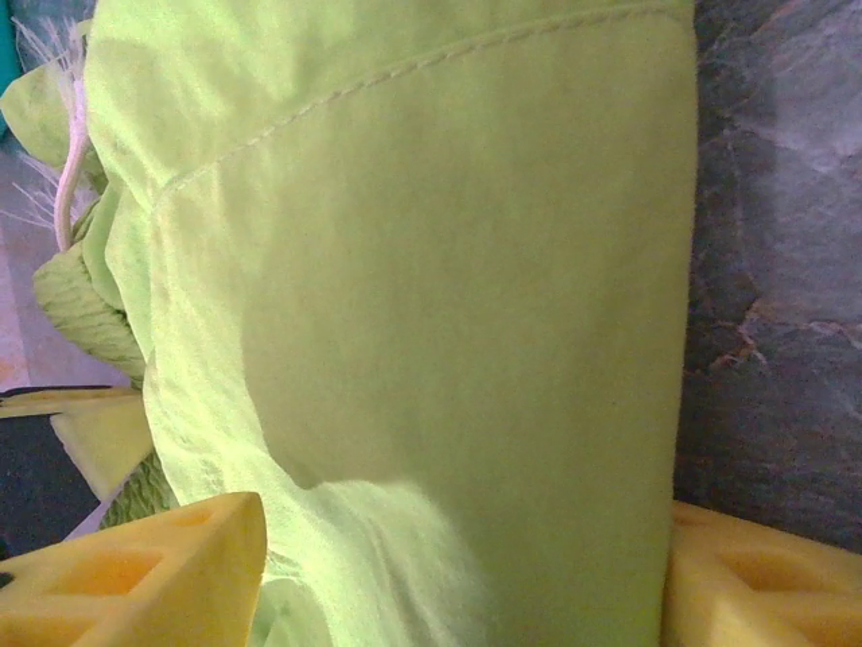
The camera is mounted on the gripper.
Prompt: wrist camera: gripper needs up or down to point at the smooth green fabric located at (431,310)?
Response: up

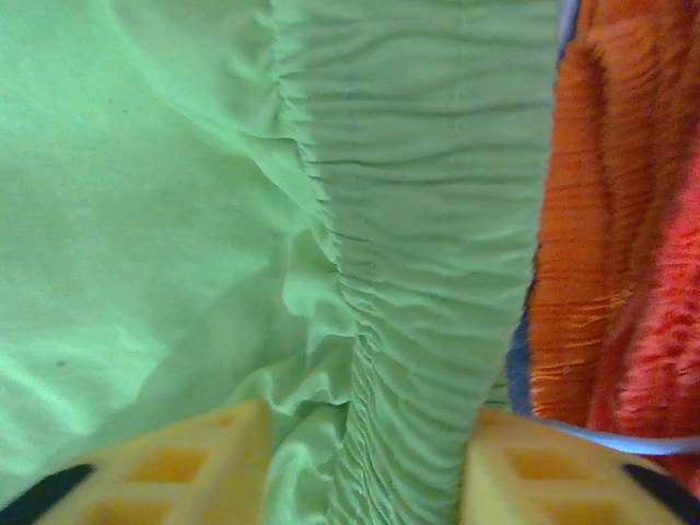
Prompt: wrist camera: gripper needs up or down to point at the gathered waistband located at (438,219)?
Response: up

